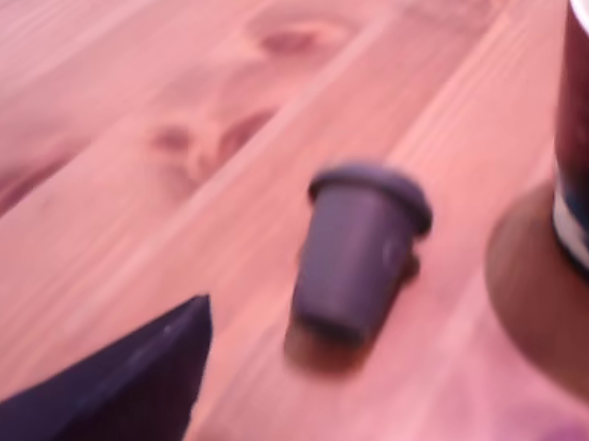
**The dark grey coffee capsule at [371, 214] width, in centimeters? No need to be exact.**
I'd say 3 centimeters.

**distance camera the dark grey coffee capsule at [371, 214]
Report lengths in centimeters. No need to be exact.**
18 centimeters or so.

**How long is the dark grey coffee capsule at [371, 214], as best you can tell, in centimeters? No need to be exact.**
I'd say 5 centimeters.

